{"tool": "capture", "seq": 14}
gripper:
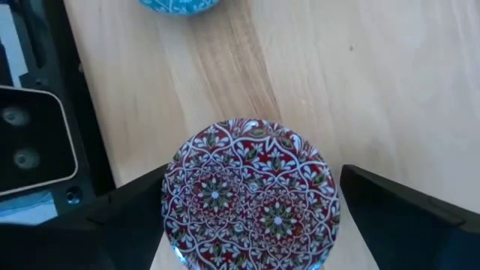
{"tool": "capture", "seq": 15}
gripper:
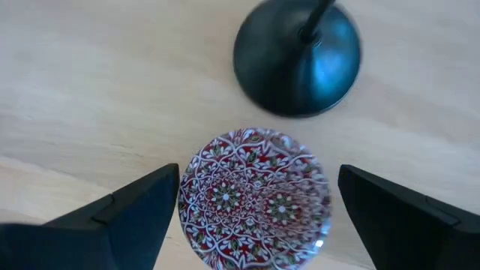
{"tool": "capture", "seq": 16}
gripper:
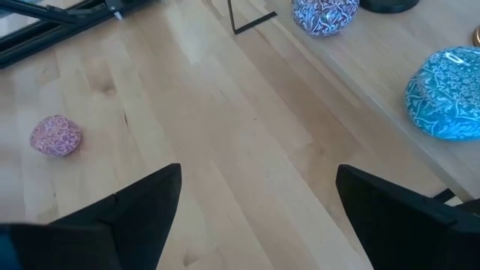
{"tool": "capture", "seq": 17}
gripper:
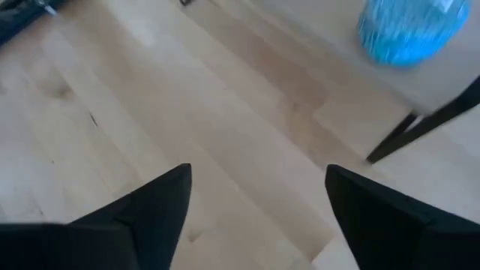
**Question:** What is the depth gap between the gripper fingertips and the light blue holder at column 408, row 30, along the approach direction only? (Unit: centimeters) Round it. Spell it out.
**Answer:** Eight centimetres

